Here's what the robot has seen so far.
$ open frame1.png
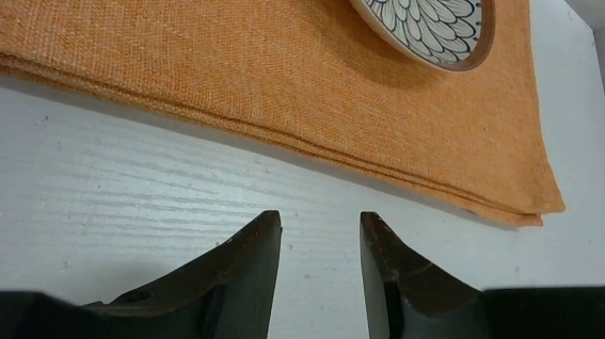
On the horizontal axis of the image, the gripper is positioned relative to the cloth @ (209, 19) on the right.
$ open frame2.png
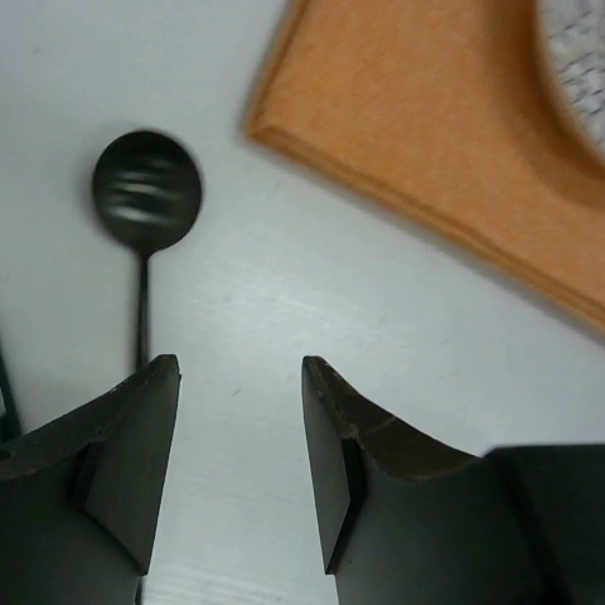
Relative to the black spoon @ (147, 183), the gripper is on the right.
